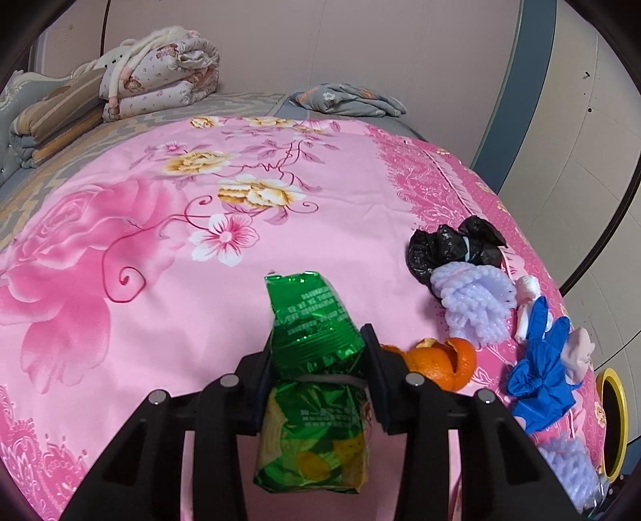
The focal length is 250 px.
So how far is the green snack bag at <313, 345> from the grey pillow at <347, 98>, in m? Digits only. 1.065
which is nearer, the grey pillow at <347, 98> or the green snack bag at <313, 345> green snack bag
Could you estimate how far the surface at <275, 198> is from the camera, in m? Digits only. 0.256
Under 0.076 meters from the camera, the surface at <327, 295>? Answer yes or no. No
